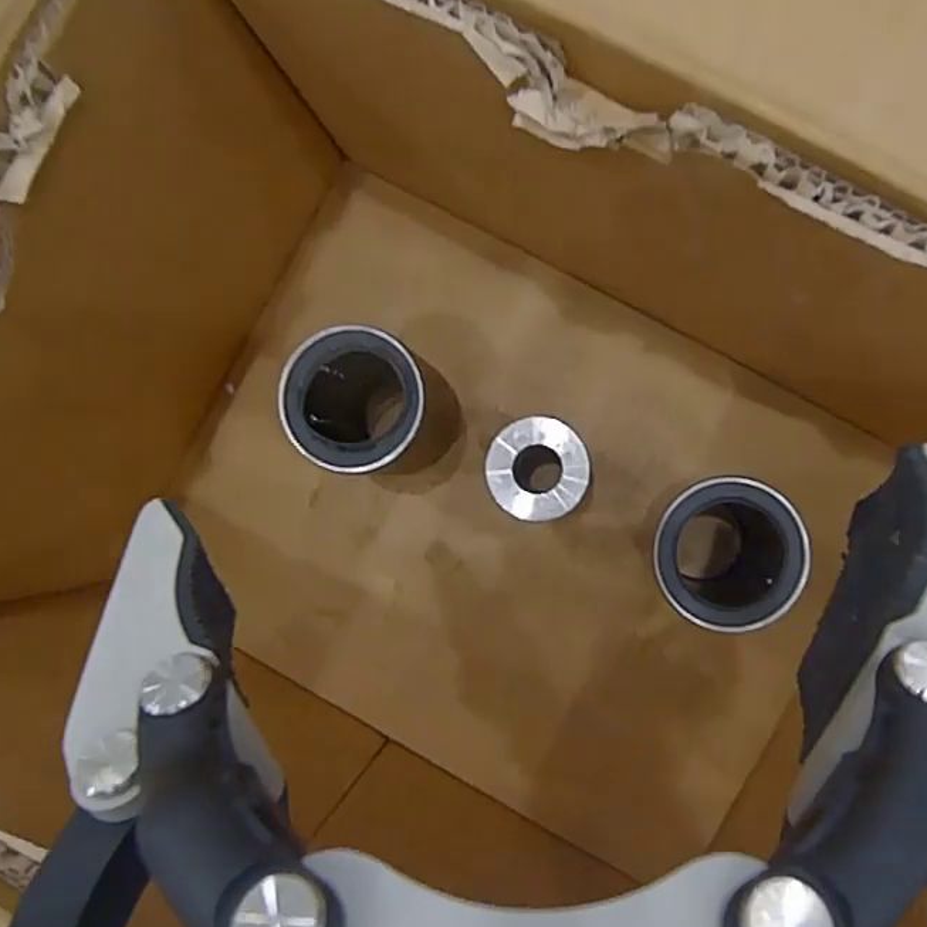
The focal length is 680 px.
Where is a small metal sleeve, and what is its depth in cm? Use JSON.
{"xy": [753, 579], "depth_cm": 24.1}
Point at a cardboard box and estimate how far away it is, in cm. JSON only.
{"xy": [772, 115], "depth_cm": 13.7}
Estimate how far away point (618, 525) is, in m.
0.29
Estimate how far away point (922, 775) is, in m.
0.07
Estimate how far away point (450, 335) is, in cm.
29.9
